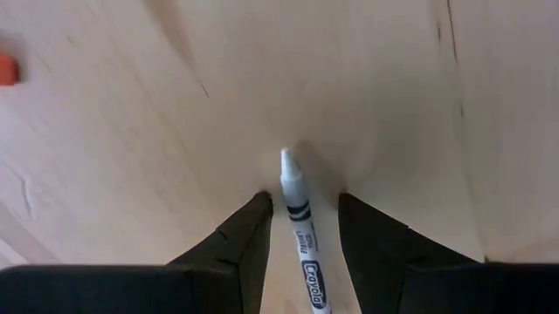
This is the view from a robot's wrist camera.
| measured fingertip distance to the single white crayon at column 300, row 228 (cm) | 0.9 |
